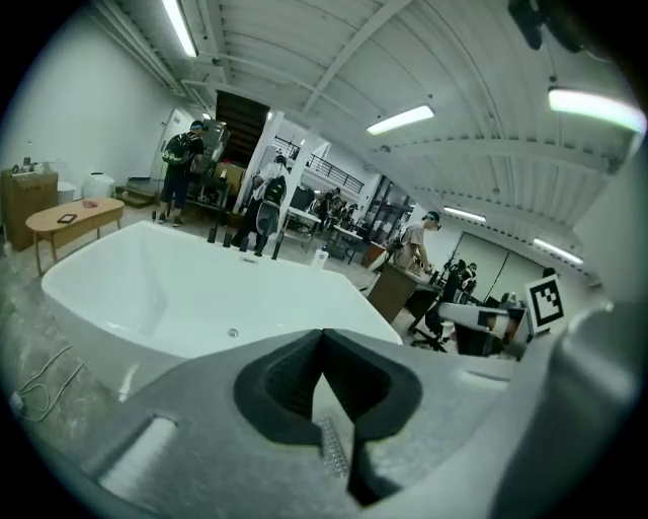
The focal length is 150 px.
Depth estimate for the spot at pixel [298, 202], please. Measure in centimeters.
347.5 centimeters

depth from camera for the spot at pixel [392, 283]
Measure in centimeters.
167.4 centimeters

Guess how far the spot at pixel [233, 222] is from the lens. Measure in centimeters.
283.2 centimeters

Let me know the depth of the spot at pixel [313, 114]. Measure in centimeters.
254.0 centimeters

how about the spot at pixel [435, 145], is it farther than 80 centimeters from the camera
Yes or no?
Yes

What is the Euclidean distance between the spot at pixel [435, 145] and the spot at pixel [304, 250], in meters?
3.293 meters

